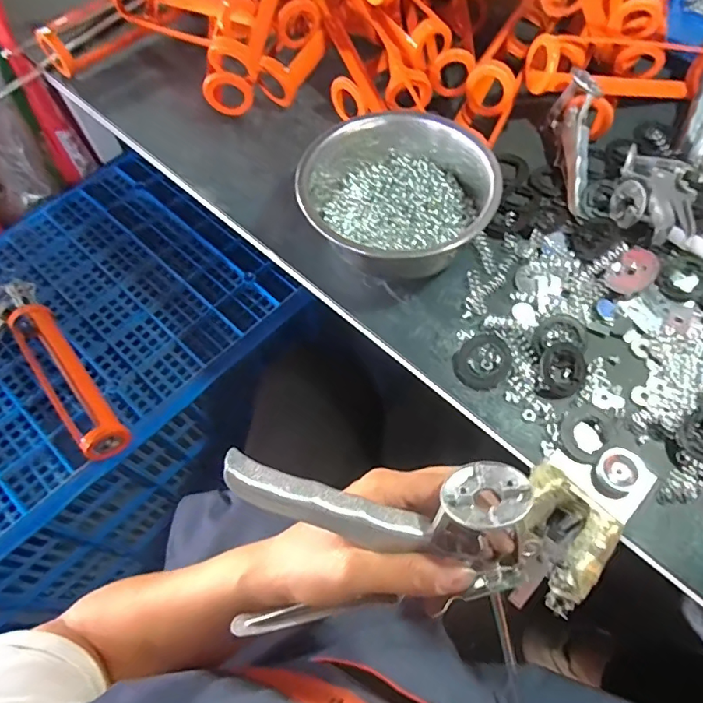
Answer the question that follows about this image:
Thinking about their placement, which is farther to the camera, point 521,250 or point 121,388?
point 121,388

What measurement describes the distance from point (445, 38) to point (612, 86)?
21.0 centimetres

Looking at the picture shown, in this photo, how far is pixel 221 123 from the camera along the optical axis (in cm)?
65.2

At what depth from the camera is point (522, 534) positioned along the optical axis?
0.831 ft

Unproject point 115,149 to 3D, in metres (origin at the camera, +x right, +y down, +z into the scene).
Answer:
(-0.397, -0.341, 0.925)

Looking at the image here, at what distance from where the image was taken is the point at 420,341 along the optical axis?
1.546ft

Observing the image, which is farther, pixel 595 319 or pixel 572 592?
pixel 595 319

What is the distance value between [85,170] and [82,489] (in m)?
0.574

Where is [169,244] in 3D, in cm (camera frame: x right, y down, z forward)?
(-27.5, -16.1, 81.2)

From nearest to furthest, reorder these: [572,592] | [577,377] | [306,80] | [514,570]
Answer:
[514,570]
[572,592]
[577,377]
[306,80]

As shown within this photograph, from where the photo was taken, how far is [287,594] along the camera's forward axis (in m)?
0.265

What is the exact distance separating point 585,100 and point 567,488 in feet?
1.393

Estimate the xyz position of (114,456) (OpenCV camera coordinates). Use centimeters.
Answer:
(-29.5, 13.5, 65.1)

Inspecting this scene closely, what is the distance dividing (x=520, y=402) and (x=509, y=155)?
1.024 feet

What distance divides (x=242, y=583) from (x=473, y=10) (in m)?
0.736

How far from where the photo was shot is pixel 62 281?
81.5 cm

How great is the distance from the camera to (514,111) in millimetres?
627

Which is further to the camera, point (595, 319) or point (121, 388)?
point (121, 388)

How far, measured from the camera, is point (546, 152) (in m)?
0.591

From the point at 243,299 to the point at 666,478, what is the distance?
1.900 feet

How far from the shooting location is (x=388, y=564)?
0.769 ft

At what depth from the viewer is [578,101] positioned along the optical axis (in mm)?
562

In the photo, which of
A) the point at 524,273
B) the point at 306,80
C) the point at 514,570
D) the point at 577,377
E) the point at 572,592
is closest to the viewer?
the point at 514,570
